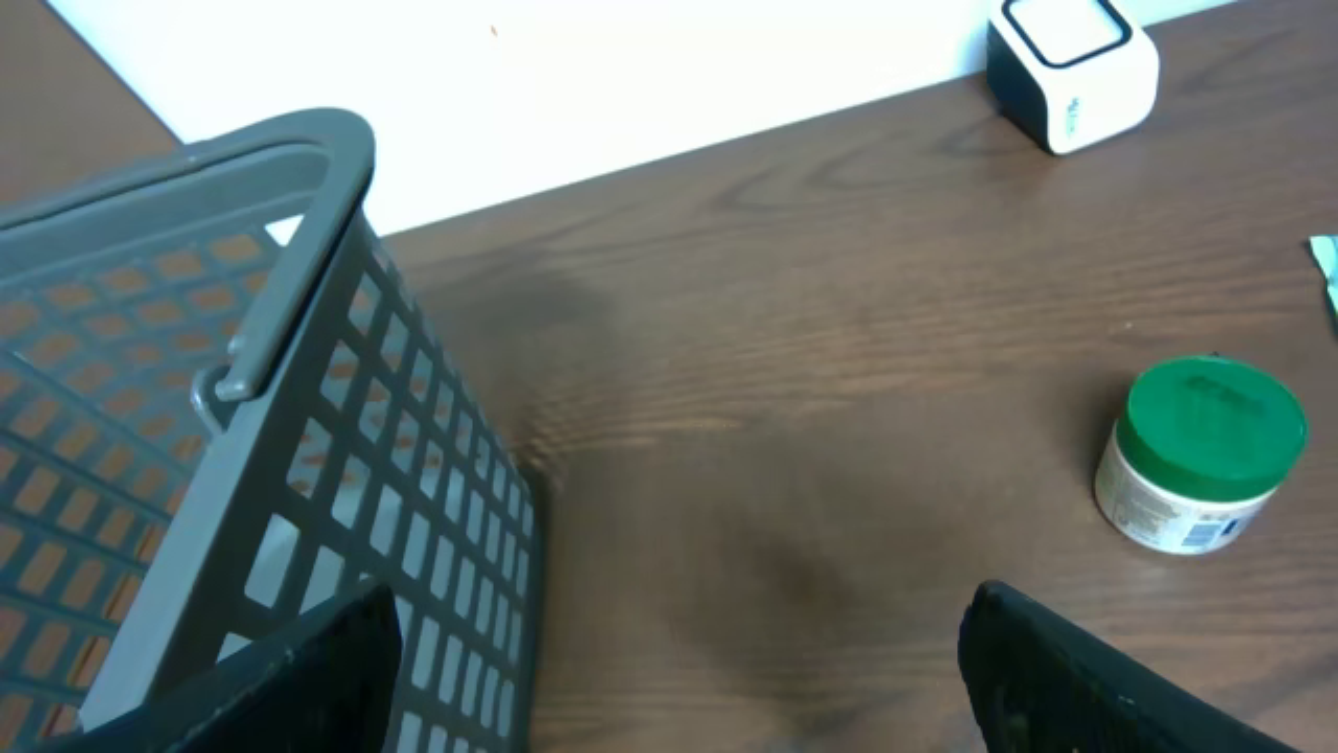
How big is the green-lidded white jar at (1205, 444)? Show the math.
True size ≈ 9.7 cm
Opposite edges: (1160, 549), (1240, 365)
Size in the image = √((1240 - 1160)² + (549 - 365)²) = 201 px
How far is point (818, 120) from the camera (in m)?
0.673
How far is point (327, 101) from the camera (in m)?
0.662
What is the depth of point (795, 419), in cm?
46.5
